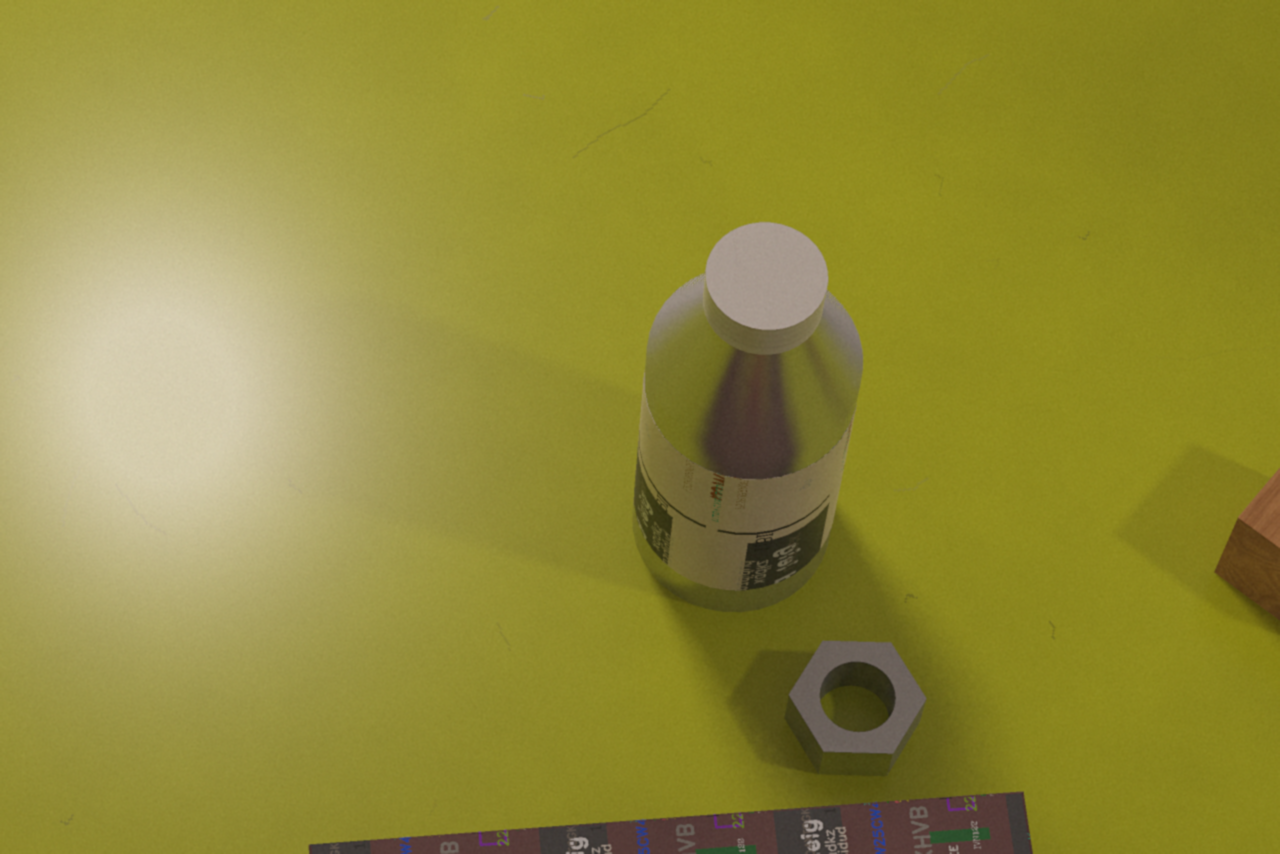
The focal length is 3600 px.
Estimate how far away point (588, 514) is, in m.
1.005
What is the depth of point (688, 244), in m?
1.045
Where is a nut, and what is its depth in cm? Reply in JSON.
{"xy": [870, 675], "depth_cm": 97.6}
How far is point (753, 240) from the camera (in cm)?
88.4
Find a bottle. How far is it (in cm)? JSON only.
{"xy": [745, 423], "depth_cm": 90.0}
